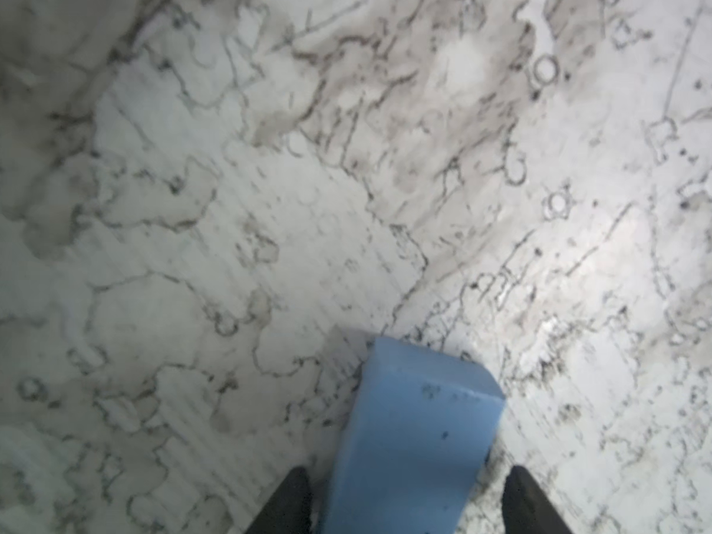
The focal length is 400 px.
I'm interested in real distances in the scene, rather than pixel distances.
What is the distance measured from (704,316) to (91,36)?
0.480ft

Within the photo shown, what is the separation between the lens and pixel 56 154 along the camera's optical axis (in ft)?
0.276

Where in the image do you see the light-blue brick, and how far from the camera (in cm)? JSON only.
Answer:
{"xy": [404, 454], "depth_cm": 8.0}

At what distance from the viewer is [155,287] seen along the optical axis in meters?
0.090

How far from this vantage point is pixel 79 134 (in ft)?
0.274

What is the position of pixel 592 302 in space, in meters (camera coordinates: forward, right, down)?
(0.090, 0.058, 0.008)

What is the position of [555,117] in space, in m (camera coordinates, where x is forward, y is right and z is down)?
(0.081, 0.044, -0.030)

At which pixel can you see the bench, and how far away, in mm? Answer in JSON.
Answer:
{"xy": [435, 148], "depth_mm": 83}

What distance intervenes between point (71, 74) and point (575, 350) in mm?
120

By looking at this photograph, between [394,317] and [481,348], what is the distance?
22mm

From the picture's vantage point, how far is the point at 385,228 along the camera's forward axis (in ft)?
0.284

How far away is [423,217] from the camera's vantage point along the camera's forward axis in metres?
0.086

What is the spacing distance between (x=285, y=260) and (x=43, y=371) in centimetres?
5.6

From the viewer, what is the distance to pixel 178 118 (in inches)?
3.24

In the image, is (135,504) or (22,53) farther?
(135,504)

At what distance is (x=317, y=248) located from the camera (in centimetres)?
8.8

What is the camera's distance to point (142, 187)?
85 mm
